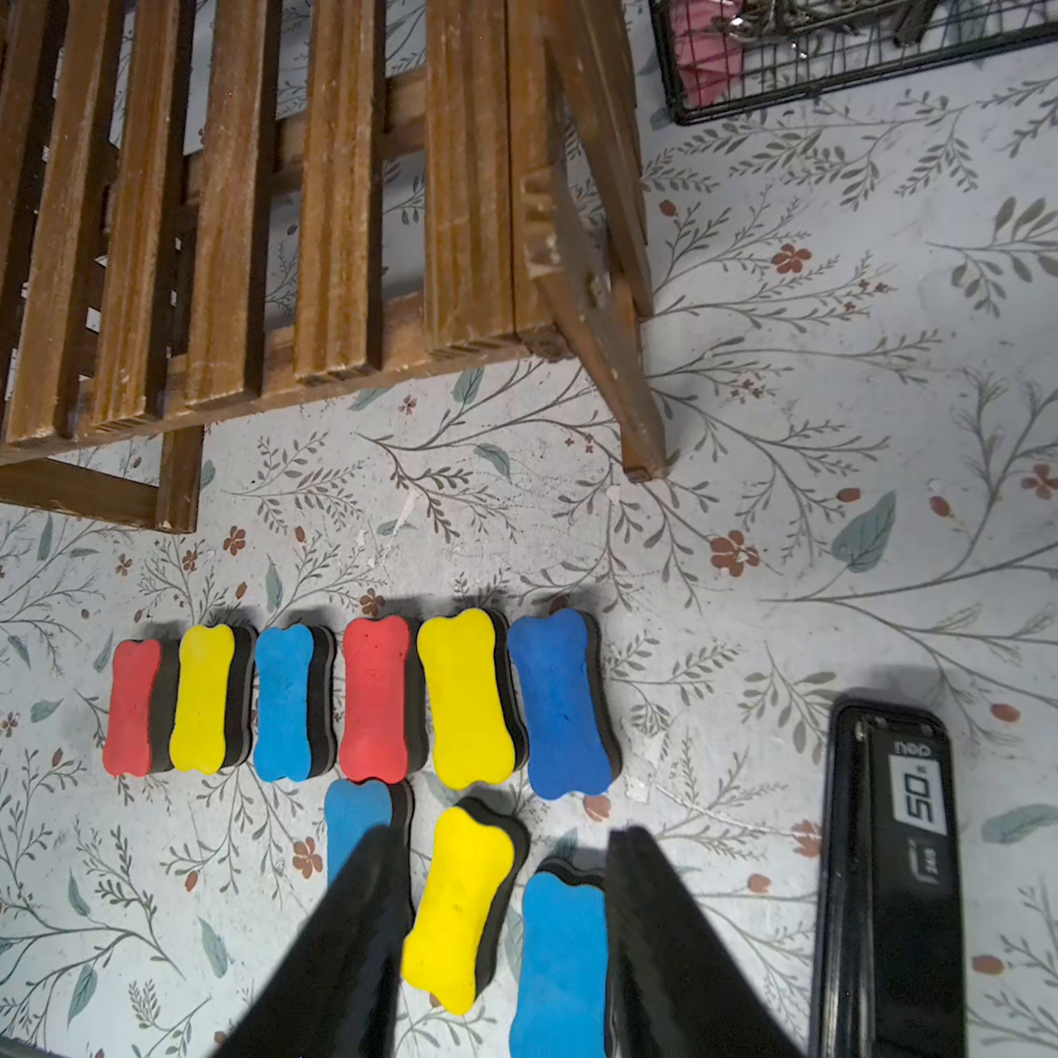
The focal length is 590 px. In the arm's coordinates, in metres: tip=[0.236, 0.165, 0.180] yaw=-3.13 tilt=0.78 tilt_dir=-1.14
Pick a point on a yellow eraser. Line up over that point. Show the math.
Yellow eraser: pixel (480, 843)
Spot straight below the gripper: (667, 742)
Gap right in the picture ≈ -0.076 m
Gap up in the picture ≈ -0.040 m
Picture right, in the arm's axes = (cos(yaw), sin(yaw)) = (cos(-3.13), sin(-3.13)) = (-1.000, -0.012)
Picture up, in the arm's axes = (-sin(yaw), cos(yaw)) = (0.012, -1.000)
Move = gap right × picture right + gap up × picture up = -0.076 × (-1.000, -0.012) + (-0.040) × (0.012, -1.000) = (0.076, 0.041) m
New position = tip + move = (0.236, 0.165) + (0.076, 0.041) = (0.312, 0.206) m
Distance to move = √(0.076² + 0.041²) = 0.086 m
Lined up before the move (within 0.02 m)? 0.086 ≥ 0.02, so no
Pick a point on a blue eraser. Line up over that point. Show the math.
Blue eraser: pixel (551, 644)
Spot straight below the gripper: (667, 742)
Gap right in the picture ≈ -0.044 m
Gap up in the picture ≈ 0.038 m
Picture right, in the arm's axes = (cos(yaw), sin(yaw)) = (cos(-3.13), sin(-3.13)) = (-1.000, -0.012)
Picture up, in the arm's axes = (-sin(yaw), cos(yaw)) = (0.012, -1.000)
Move = gap right × picture right + gap up × picture up = -0.044 × (-1.000, -0.012) + 0.038 × (0.012, -1.000) = (0.044, -0.037) m
New position = tip + move = (0.236, 0.165) + (0.044, -0.037) = (0.280, 0.128) m
Distance to move = √(0.044² + (-0.037)²) = 0.057 m
Lined up before the move (within 0.02 m)? 0.057 ≥ 0.02, so no
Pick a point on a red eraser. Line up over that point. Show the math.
Red eraser: pixel (381, 751)
Spot straight below the gripper: (667, 742)
Gap right in the picture ≈ -0.128 m
Gap up in the picture ≈ -0.008 m
Picture right, in the arm's axes = (cos(yaw), sin(yaw)) = (cos(-3.13), sin(-3.13)) = (-1.000, -0.012)
Picture up, in the arm's axes = (-sin(yaw), cos(yaw)) = (0.012, -1.000)
Move = gap right × picture right + gap up × picture up = -0.128 × (-1.000, -0.012) + (-0.008) × (0.012, -1.000) = (0.128, 0.010) m
New position = tip + move = (0.236, 0.165) + (0.128, 0.010) = (0.364, 0.175) m
Distance to move = √(0.128² + 0.010²) = 0.128 m
Lined up before the move (within 0.02 m)? 0.128 ≥ 0.02, so no
